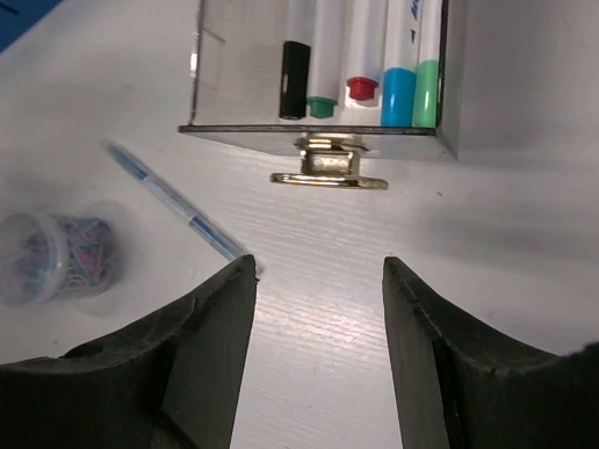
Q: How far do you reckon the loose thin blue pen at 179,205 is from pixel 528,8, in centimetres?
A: 23.8 centimetres.
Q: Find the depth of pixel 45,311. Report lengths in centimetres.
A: 35.8 centimetres.
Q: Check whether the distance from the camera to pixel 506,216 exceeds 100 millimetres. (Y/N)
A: Y.
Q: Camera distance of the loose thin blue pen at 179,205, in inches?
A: 12.1 inches.
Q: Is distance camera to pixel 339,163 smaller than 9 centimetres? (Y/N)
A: N.
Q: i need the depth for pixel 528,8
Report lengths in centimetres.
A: 22.8 centimetres.
